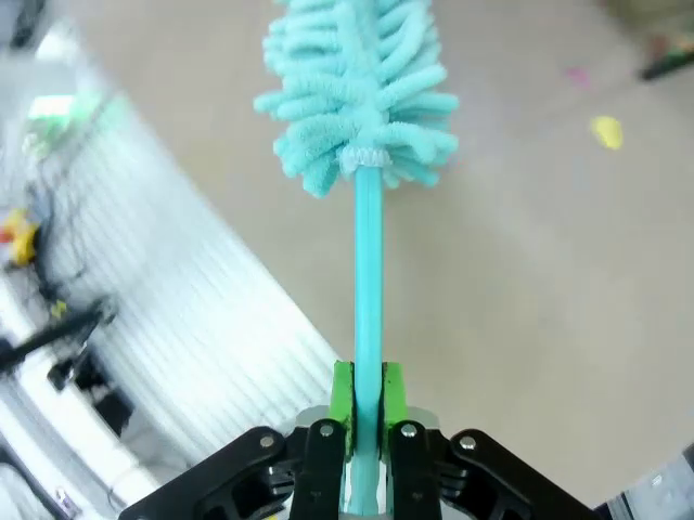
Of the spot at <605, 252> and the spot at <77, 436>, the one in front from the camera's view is the spot at <605, 252>.
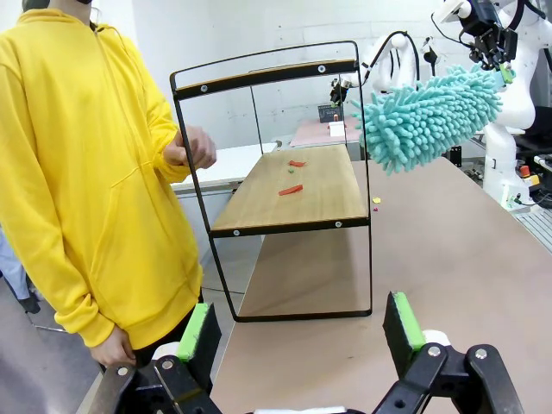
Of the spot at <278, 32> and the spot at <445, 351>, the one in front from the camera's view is the spot at <445, 351>.
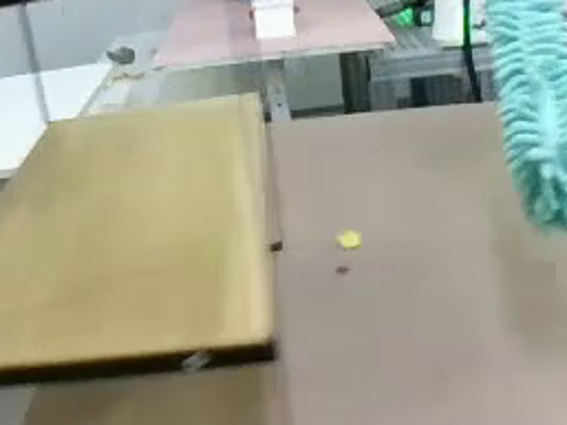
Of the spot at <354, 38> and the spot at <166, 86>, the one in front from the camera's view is the spot at <354, 38>.
